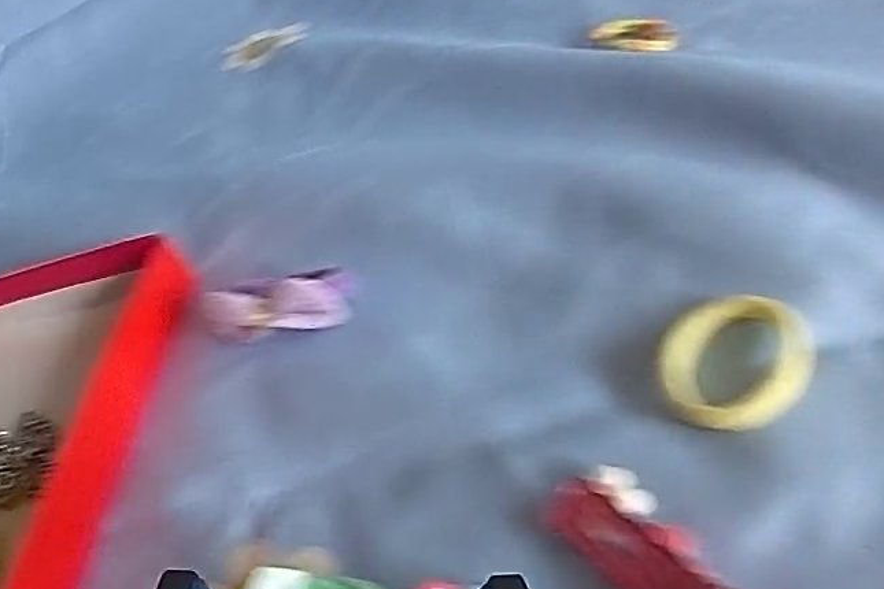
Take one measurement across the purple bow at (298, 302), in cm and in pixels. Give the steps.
Real span ≈ 5.0 cm
Edges: (205, 321), (350, 293)
Span in pixels = sqrt((350 - 205)^2 + (321 - 293)^2) = 148 px
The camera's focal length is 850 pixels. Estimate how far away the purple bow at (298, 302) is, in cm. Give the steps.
Depth = focal length * real span / span in pixels = 850 * 5.0 / 148 = 28.7 cm
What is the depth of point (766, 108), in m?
0.229
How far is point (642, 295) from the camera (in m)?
0.225
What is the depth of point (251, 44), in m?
0.429
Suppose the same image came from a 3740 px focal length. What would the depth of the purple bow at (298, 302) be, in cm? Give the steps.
Depth = focal length * real span / span in pixels = 3740 * 5.0 / 148 = 126.4 cm
